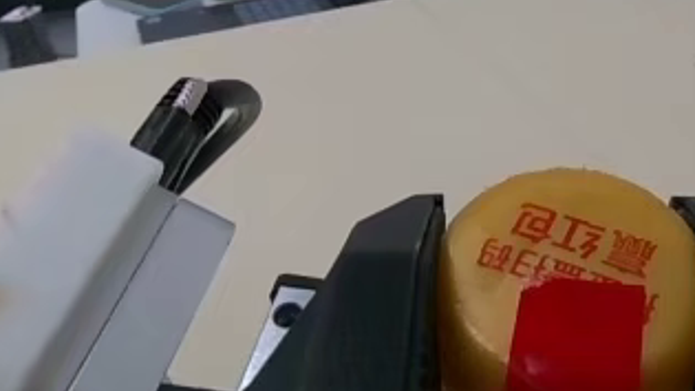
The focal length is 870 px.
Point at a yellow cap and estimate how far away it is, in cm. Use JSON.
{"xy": [572, 294], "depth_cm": 8.0}
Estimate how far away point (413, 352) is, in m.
0.068
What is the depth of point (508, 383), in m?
0.077
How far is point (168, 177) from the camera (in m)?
0.127
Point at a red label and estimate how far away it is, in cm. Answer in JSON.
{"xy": [576, 347], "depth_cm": 7.6}
